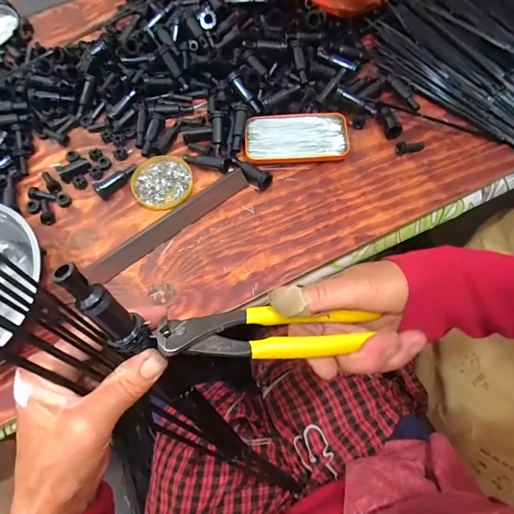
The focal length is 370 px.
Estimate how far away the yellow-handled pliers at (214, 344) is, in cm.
25.1
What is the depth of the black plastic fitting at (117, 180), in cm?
51.6
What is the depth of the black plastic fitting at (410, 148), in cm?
51.7
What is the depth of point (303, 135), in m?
0.513
